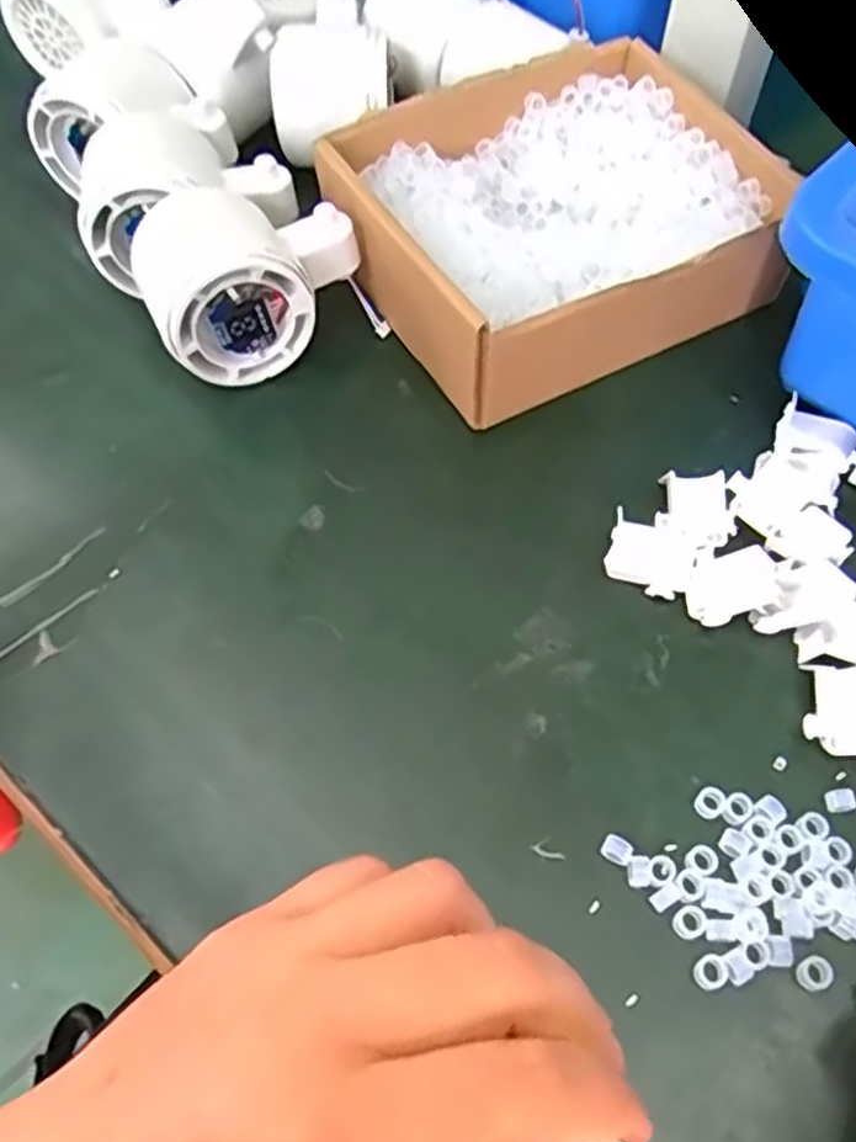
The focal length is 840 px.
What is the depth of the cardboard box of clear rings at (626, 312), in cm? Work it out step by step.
Endpoints: (389, 327), (781, 158)
Physical size: about 18.3 cm
Apparent size = sqrt((781 - 389)^2 + (327 - 158)^2) = 427 px
Distance from the camera = focal length * physical size / apparent size = 840 * 18.3 / 427 = 36.0 cm
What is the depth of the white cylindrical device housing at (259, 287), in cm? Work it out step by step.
Endpoints: (130, 264), (359, 264)
Physical size: about 9.2 cm
Apparent size = 359 - 130 = 229 px
Distance from the camera = focal length * physical size / apparent size = 840 * 9.2 / 229 = 33.7 cm
